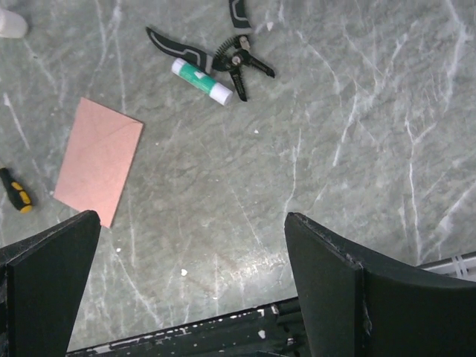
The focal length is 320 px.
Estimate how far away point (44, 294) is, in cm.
9.9
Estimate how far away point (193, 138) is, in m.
0.423
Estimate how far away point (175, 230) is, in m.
0.449
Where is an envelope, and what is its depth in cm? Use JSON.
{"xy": [105, 132], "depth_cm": 45.9}
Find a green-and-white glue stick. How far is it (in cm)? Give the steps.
Location: (184, 70)
Edge pixels: (173, 62), (230, 99)
Apparent size = sqrt((230 - 173)^2 + (99 - 62)^2) = 68 px
Actual size: about 8.6 cm
Depth = focal length * actual size / apparent size = 320 * 8.6 / 68 = 40.5 cm
